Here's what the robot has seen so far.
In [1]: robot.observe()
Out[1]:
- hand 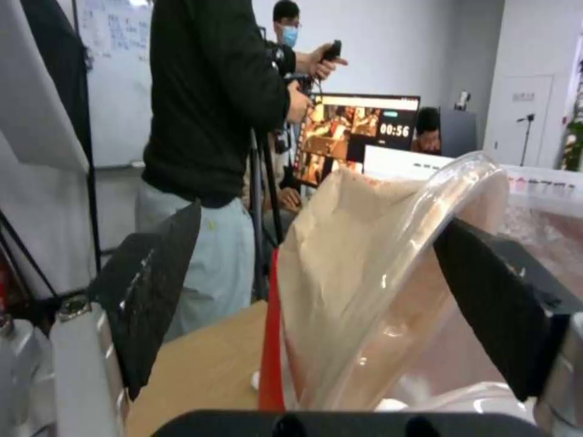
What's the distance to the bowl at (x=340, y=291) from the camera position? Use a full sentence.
The distance between the lens and the bowl at (x=340, y=291) is 11.9 centimetres.
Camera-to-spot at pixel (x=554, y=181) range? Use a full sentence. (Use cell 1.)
Relative to the camera, the spot at pixel (x=554, y=181) sits at a depth of 28.9 centimetres.
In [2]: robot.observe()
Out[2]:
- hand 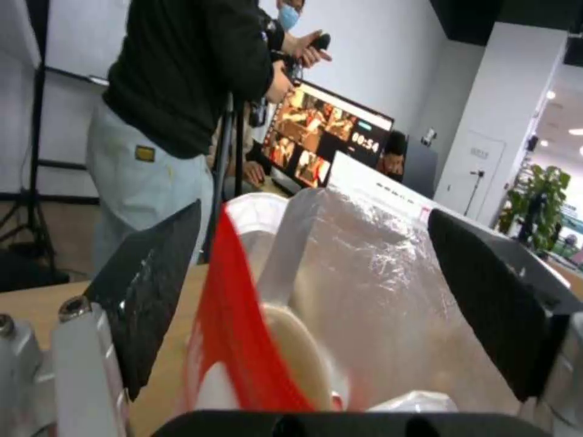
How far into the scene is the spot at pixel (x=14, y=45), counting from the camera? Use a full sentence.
The range from the camera to the spot at pixel (x=14, y=45) is 108.9 centimetres.
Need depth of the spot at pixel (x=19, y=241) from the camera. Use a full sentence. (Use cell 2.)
The range from the camera to the spot at pixel (x=19, y=241) is 174.3 centimetres.
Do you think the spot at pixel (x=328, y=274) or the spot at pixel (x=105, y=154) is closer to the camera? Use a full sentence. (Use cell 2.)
Of the spot at pixel (x=328, y=274) and the spot at pixel (x=105, y=154), the lower depth value goes to the spot at pixel (x=328, y=274).
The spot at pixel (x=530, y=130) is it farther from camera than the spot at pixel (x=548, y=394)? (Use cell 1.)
yes
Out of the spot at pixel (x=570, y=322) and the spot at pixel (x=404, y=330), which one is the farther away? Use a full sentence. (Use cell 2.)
Measured from the camera, the farther of the spot at pixel (x=570, y=322) and the spot at pixel (x=404, y=330) is the spot at pixel (x=404, y=330).
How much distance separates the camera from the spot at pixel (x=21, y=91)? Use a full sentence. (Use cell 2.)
Relative to the camera, the spot at pixel (x=21, y=91) sits at a depth of 207.2 centimetres.
